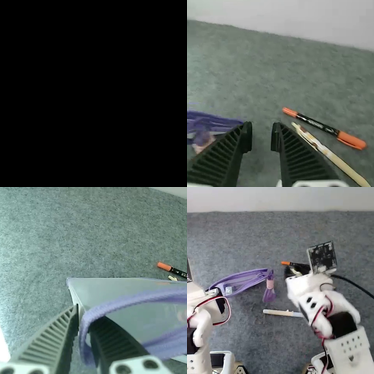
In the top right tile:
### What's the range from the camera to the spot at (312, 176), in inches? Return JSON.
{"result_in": 3.2}

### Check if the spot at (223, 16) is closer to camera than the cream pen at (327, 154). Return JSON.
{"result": false}

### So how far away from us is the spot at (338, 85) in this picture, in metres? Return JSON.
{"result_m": 0.374}

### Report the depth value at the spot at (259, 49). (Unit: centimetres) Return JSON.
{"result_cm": 43.6}

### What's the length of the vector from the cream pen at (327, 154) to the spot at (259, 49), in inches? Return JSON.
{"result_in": 10.5}

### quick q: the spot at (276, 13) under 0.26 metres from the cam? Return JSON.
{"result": false}

